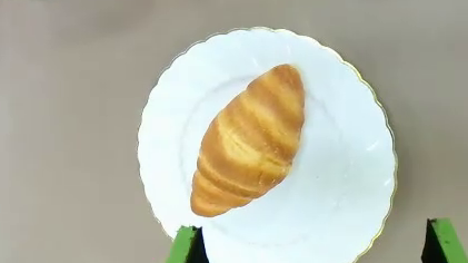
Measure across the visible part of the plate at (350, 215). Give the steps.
Physical size ≈ 22.2 cm
Edge pixels: (167, 69), (370, 246)
Size in the image = √((370 - 167)² + (246 - 69)²) = 269 px
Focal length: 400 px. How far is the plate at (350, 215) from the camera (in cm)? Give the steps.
Depth = focal length × physical size / size in the image = 400 × 22.2 / 269 = 33.0 cm
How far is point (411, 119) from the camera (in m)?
0.304
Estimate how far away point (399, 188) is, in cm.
31.5
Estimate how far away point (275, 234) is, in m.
0.339
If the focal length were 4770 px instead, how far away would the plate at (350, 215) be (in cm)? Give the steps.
Depth = focal length × physical size / size in the image = 4770 × 22.2 / 269 = 393.7 cm
